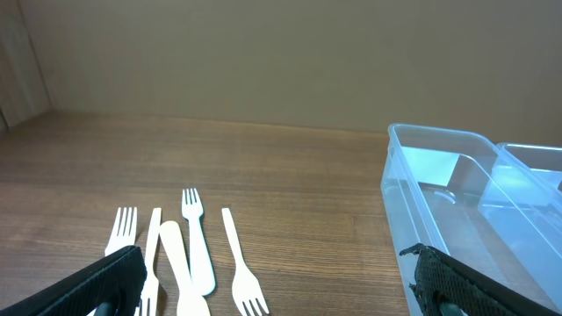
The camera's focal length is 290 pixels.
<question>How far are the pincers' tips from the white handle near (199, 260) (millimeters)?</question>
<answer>Distance is 226 mm.</answer>
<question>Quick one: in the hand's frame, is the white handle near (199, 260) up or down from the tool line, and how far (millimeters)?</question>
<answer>The up/down offset of the white handle near (199, 260) from the tool axis, in gripper coordinates, is 151 mm down.</answer>
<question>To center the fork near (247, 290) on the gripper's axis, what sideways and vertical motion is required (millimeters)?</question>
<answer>Shift 32 mm to the left and 158 mm down.</answer>
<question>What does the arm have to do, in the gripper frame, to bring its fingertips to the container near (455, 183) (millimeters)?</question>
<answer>The hand-frame displacement from the fingertips to the container near (455, 183) is 262 mm to the right, 150 mm down and 297 mm forward.</answer>
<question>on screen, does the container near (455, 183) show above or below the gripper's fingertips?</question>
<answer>In the picture, the container near (455, 183) is above the gripper's fingertips.</answer>
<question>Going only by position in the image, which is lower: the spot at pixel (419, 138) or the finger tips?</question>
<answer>The finger tips are lower in the image.</answer>
